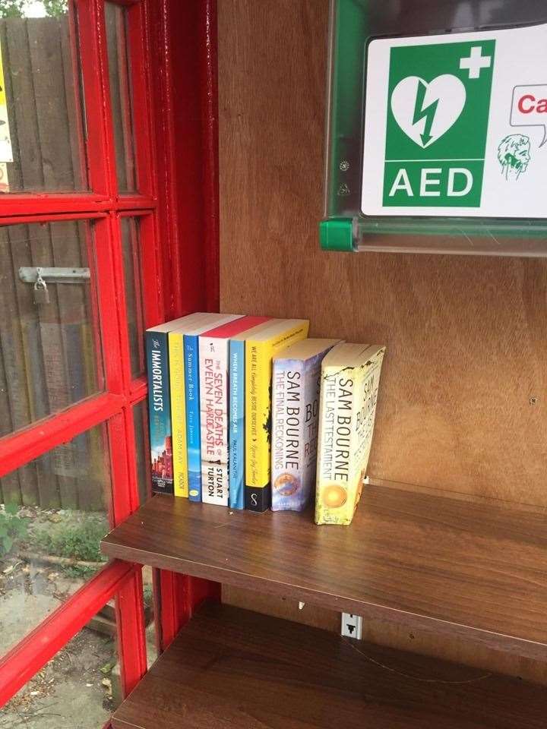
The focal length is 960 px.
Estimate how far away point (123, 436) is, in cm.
111.1
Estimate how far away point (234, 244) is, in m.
1.189
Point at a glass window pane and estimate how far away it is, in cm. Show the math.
Pixel: (134, 293)
Endpoints: (129, 219), (137, 377)
Size in the image = √((137 - 129)² + (377 - 219)²) = 158 px
True size ≈ 18.5 cm
Distance = focal length × true size / size in the image = 960 × 18.5 / 158 = 112.4 cm
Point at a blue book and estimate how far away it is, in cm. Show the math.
Pixel: (196, 400)
Endpoints: (190, 499), (202, 321)
Size in the image = √((202 - 190)² + (499 - 321)²) = 178 px
True size ≈ 20.9 cm
Distance = focal length × true size / size in the image = 960 × 20.9 / 178 = 112.7 cm
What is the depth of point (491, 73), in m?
0.889
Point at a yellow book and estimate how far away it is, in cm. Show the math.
Pixel: (263, 404)
Endpoints: (251, 510), (276, 320)
Size in the image = √((276 - 251)² + (510 - 320)²) = 192 px
True size ≈ 22.0 cm
Distance = focal length × true size / size in the image = 960 × 22.0 / 192 = 110.0 cm
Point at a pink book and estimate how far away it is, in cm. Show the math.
Pixel: (217, 405)
Endpoints: (210, 502), (223, 324)
Size in the image = √((223 - 210)² + (502 - 324)²) = 178 px
True size ≈ 20.7 cm
Distance = focal length × true size / size in the image = 960 × 20.7 / 178 = 111.6 cm
